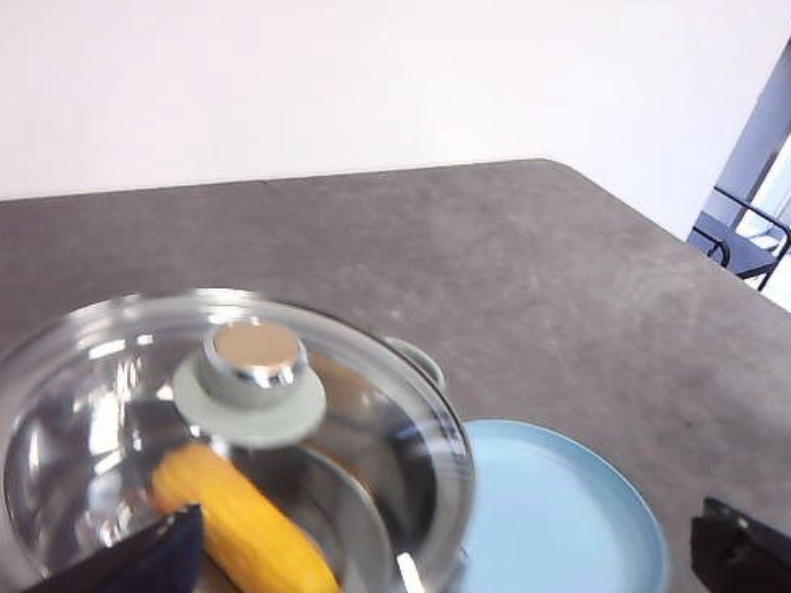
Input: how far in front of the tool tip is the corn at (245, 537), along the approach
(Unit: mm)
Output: 215 mm.
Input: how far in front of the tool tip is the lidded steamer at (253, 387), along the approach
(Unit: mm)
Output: 186 mm.
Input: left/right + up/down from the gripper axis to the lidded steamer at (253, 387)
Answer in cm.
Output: 8.7 cm to the left, then 4.5 cm down.
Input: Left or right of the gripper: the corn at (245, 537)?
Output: Left.
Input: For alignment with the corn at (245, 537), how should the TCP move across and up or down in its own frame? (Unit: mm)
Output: 108 mm to the left, then 141 mm down.
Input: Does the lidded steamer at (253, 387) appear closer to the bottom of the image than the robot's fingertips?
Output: No.
